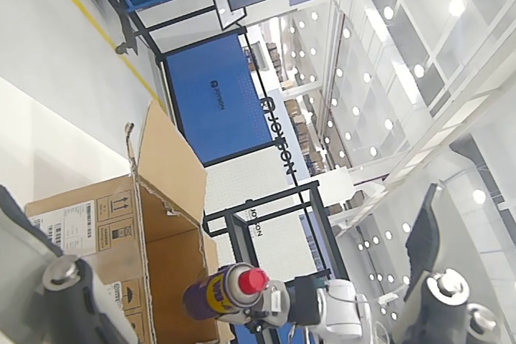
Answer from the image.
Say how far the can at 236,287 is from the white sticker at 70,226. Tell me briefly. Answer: Around 0.234 m, point to point.
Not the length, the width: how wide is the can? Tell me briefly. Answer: Probably around 0.065 m.
